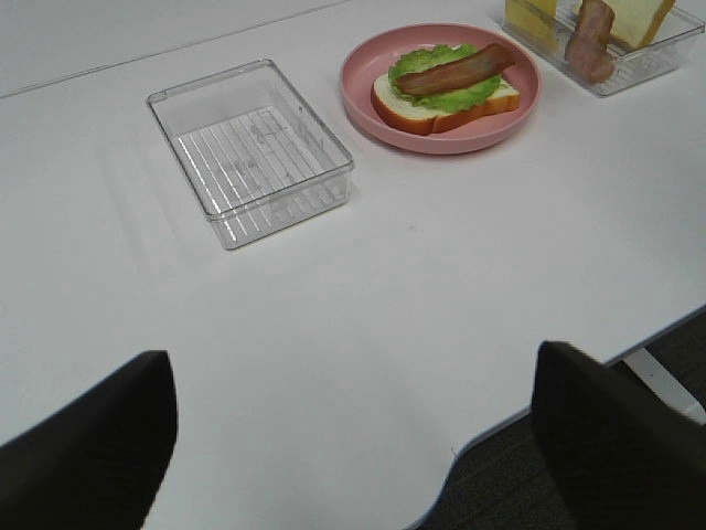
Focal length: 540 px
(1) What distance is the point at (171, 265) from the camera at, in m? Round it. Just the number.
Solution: 0.46
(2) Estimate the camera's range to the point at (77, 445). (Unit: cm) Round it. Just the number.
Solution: 8
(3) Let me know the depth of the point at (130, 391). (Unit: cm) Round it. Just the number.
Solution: 10
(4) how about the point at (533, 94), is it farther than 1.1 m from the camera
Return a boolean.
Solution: False
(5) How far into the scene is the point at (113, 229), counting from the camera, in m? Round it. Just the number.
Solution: 0.48
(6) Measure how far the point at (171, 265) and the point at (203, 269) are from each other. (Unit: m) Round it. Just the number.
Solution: 0.03
